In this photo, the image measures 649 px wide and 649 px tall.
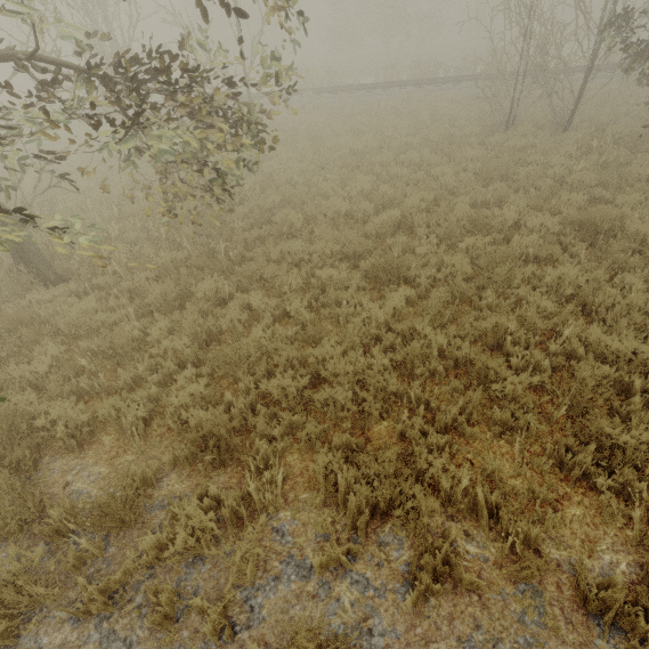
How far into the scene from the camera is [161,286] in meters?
6.54

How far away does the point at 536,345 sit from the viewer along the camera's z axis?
521 cm

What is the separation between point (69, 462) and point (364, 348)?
4.14 m

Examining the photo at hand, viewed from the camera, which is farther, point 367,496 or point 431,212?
point 431,212

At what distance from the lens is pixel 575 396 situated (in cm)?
416

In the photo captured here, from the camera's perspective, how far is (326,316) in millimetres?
6258

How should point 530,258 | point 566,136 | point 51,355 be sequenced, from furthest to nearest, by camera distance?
point 566,136
point 530,258
point 51,355

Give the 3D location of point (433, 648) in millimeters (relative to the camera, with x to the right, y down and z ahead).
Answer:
(843, 2485, 2672)

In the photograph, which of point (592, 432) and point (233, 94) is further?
point (233, 94)

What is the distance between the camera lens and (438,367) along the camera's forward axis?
15.8ft

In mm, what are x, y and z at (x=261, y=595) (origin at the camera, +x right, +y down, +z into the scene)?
(-535, 2349, 3091)

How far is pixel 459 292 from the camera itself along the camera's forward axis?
6134mm

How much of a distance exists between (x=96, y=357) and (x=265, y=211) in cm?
516

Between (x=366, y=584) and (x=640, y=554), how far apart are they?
2.46 meters

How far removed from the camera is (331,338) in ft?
18.2

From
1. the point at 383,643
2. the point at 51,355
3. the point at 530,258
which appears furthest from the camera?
the point at 530,258

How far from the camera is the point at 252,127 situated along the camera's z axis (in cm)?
643

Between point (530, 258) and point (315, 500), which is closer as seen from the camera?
point (315, 500)

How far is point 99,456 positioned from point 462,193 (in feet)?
31.3

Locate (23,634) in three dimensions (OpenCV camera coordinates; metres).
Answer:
(-2.52, 2.61, 3.07)

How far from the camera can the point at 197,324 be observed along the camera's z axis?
6.05 metres

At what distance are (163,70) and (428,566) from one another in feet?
21.2

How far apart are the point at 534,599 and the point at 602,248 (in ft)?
20.3
